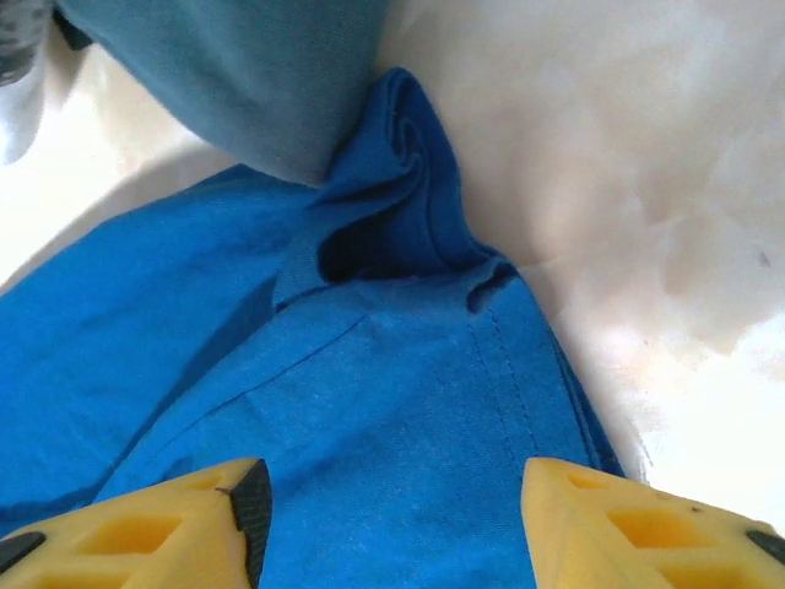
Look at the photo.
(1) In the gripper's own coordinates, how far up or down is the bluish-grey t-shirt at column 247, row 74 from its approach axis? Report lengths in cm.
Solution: up 7.1
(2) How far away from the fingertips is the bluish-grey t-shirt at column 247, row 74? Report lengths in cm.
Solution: 8.7
